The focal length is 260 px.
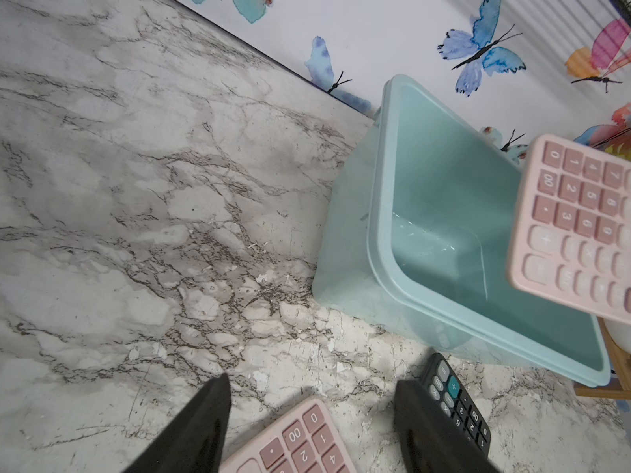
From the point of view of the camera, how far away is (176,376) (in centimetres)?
20.9

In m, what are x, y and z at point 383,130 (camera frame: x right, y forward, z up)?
(0.053, 0.210, 0.077)

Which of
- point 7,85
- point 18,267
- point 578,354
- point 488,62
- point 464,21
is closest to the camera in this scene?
point 18,267

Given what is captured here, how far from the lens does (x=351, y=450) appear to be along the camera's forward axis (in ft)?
0.838

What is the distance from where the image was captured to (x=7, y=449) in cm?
15.7

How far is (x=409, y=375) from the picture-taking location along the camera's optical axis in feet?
1.040

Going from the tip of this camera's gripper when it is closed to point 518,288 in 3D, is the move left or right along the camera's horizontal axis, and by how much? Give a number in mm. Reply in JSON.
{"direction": "right", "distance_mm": 142}

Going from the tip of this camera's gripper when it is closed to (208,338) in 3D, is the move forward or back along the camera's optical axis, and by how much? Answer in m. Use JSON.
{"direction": "forward", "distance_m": 0.135}

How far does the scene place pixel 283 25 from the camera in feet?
1.248

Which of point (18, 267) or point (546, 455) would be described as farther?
point (546, 455)

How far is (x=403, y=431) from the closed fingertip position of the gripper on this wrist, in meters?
0.032

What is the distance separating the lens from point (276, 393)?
0.790ft

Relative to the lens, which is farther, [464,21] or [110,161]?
[464,21]

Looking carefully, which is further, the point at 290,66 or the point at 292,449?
the point at 290,66

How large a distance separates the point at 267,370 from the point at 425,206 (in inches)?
11.06

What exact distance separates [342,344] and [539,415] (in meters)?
0.366

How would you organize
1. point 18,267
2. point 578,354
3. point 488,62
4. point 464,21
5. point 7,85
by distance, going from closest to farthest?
point 18,267 → point 7,85 → point 578,354 → point 464,21 → point 488,62

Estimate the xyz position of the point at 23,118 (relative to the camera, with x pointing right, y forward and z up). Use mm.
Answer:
(-245, 220, 93)

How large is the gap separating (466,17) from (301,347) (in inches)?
17.65

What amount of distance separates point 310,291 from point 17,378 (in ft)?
0.748

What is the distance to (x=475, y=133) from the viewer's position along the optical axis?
0.280 metres

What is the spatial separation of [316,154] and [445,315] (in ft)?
0.872

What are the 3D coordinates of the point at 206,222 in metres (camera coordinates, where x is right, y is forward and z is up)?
(-0.109, 0.264, 0.013)

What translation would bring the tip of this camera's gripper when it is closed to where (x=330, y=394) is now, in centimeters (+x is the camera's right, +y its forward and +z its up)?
(1.6, 17.0, -9.7)

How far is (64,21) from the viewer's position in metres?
0.266

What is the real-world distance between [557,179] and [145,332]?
0.329 meters

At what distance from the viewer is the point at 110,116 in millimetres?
255
